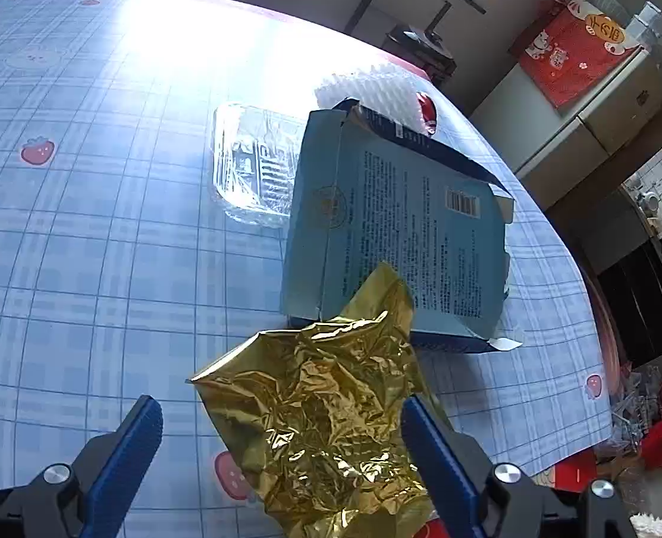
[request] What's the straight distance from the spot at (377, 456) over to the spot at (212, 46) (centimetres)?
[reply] 40.0 centimetres
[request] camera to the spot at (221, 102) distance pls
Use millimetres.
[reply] 278 millimetres
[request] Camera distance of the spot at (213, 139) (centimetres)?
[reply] 24.9 centimetres
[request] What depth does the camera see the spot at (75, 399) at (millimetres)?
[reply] 125 millimetres
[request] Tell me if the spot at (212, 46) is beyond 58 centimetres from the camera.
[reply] no
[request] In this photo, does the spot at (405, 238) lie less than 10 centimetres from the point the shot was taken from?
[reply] no
